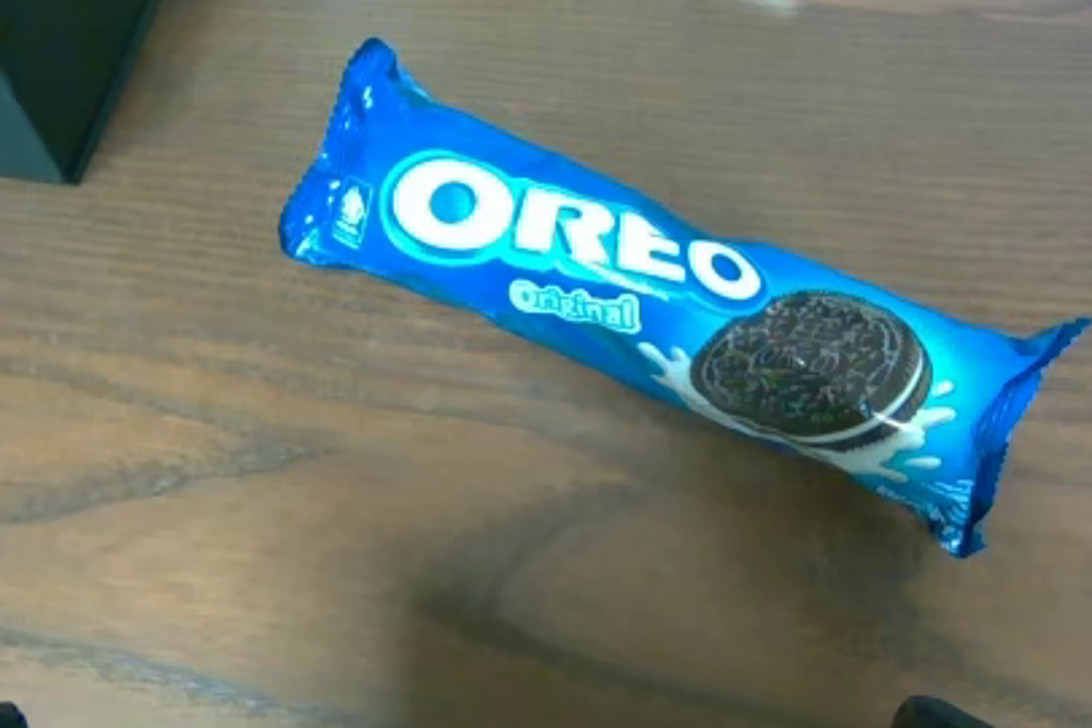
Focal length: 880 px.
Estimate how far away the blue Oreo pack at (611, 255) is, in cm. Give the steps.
Physical size ≈ 16.9 cm
Edge pixels: (329, 130), (1009, 432)
Size in the image = √((1009 − 329)² + (432 − 130)²) = 744 px
Depth = focal length × physical size ÷ size in the image = 880 × 16.9 ÷ 744 = 20.0 cm
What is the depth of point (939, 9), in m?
0.283
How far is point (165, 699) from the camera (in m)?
0.197
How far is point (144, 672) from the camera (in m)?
0.200
